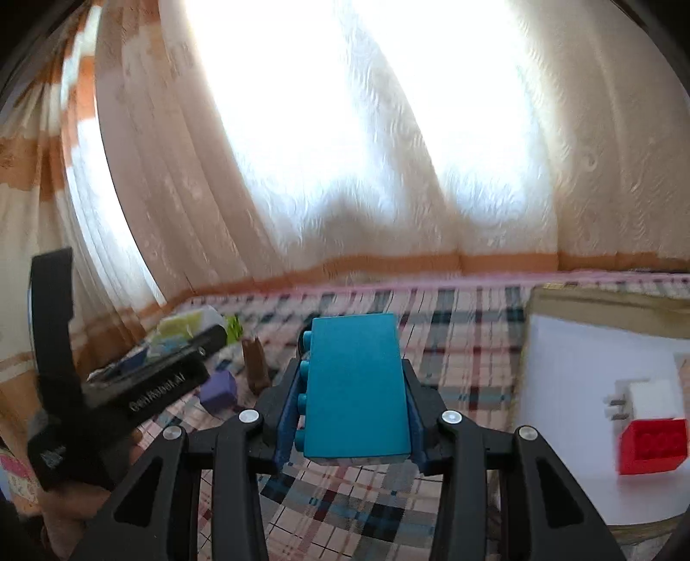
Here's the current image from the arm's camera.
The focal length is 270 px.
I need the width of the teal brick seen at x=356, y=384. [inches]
~1.5 inches

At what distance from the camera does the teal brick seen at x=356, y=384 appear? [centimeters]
~9.8 centimeters

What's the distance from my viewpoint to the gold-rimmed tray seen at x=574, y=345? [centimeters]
~16.7 centimeters

